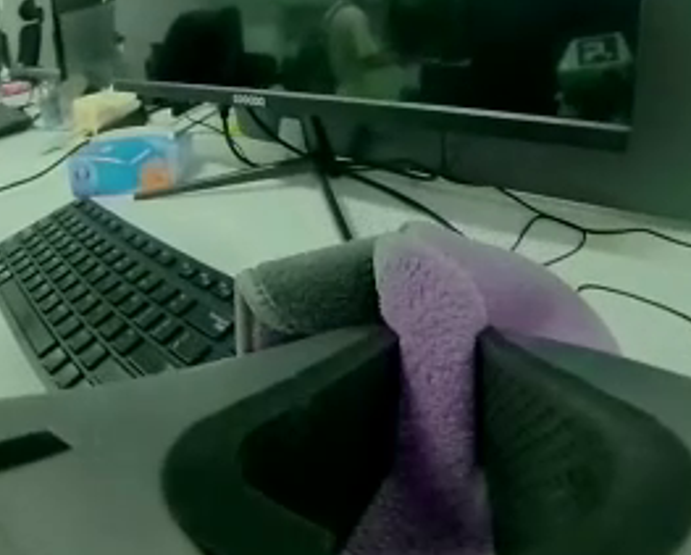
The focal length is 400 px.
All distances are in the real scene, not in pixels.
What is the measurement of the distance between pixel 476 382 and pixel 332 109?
0.248m

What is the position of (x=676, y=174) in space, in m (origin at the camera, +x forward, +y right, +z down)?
(0.257, 0.275, -0.067)

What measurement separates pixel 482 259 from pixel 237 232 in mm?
315

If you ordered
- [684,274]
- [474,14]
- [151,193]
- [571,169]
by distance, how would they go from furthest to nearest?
[151,193], [571,169], [684,274], [474,14]

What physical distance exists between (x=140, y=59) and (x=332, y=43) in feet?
1.047

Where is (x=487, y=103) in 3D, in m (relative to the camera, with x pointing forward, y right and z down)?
(0.219, 0.086, -0.104)

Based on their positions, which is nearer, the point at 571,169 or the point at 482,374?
the point at 482,374

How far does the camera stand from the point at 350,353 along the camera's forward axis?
0.094 m

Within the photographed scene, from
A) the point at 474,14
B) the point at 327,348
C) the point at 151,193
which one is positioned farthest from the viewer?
the point at 151,193

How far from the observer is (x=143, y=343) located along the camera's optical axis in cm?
24.1

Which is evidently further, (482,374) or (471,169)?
(471,169)

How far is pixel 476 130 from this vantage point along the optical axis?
9.04 inches

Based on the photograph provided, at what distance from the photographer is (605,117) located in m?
0.181

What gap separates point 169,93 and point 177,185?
4.17 inches

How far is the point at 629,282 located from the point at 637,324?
0.146 ft

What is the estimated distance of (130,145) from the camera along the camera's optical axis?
46.9cm

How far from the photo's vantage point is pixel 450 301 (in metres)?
0.101

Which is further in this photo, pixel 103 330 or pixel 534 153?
pixel 534 153

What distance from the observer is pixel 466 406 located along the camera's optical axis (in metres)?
0.104

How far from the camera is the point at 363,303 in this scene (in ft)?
0.374

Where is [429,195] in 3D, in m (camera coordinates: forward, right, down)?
(0.400, 0.085, -0.081)

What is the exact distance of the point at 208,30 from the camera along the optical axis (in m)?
0.346

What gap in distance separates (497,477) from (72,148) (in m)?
0.831
